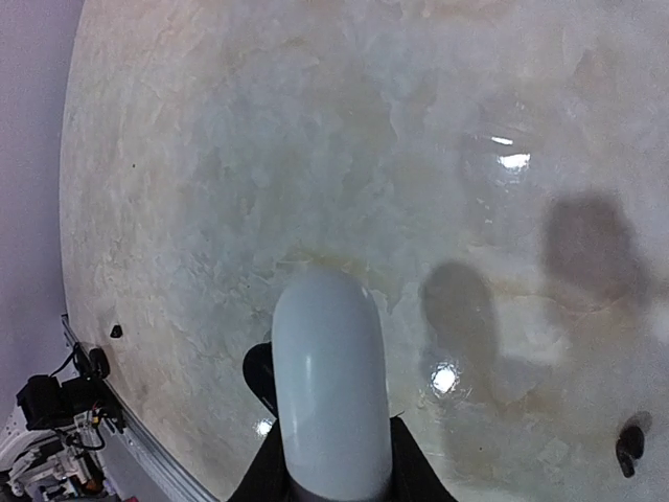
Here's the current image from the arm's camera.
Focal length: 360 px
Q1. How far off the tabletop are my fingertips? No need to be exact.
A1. 88 millimetres.

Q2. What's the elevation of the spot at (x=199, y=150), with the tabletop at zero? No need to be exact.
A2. 0 millimetres.

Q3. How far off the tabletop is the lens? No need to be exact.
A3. 158 millimetres.

